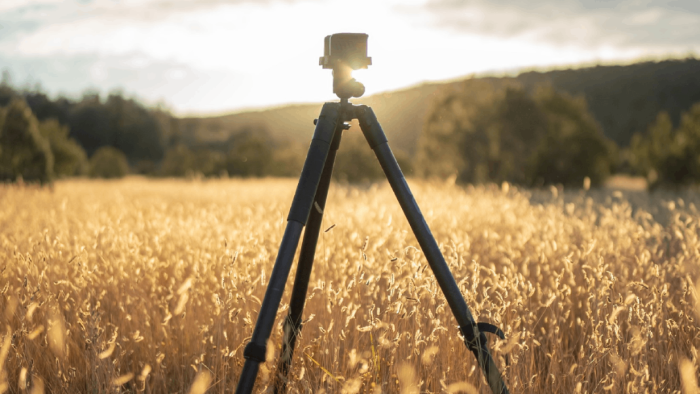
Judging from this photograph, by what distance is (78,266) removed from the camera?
105 inches

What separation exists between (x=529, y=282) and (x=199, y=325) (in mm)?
1873

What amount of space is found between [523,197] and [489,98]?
11.3 m

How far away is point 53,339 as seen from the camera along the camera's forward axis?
89.2 inches

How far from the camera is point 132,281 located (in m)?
2.85

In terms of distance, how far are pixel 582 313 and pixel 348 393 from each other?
2.30 m

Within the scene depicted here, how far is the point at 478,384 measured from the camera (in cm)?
230

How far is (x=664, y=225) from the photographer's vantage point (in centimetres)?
800

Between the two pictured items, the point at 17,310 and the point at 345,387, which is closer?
the point at 345,387

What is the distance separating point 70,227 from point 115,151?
34313 mm

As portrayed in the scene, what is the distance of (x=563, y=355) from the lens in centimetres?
250

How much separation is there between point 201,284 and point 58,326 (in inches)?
41.9

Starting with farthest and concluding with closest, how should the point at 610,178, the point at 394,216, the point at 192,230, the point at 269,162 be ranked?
the point at 269,162, the point at 610,178, the point at 394,216, the point at 192,230

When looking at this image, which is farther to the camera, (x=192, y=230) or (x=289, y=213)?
(x=192, y=230)

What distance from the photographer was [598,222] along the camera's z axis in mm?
8281

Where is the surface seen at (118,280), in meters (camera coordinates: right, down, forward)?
(-1.72, 0.62, 3.16)

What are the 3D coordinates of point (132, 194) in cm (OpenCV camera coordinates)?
(-647, -7, 1268)

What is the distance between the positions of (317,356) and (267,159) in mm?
30721

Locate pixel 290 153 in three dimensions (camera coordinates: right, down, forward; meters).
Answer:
(-5.18, -3.74, 36.91)

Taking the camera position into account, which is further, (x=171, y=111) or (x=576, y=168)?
(x=171, y=111)

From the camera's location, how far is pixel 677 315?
2932 millimetres

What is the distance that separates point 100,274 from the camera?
3.04 metres

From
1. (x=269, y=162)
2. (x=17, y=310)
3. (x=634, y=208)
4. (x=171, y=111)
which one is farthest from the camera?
(x=171, y=111)
